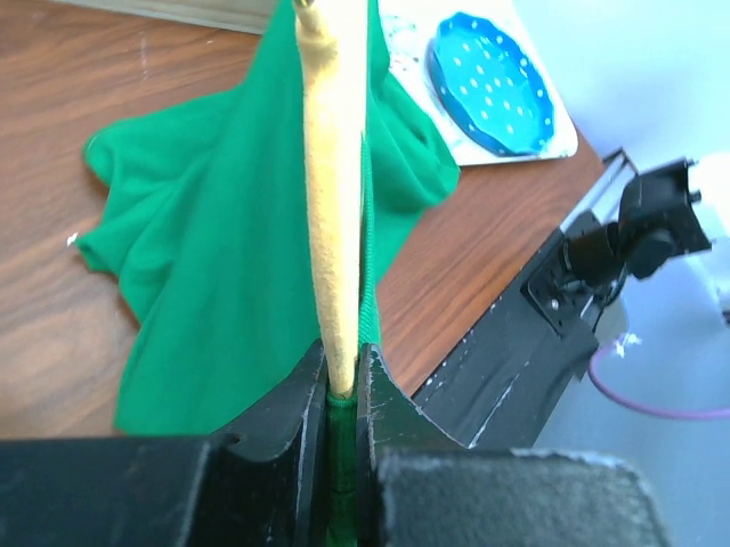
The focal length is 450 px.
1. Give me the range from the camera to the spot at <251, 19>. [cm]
around 38.3 cm
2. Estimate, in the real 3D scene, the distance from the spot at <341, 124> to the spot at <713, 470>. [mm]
around 655 mm
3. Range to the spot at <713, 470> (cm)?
around 52.0 cm
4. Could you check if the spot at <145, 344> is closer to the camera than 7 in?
no
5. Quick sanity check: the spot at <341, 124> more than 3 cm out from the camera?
yes
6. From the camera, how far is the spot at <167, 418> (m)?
around 0.246 m
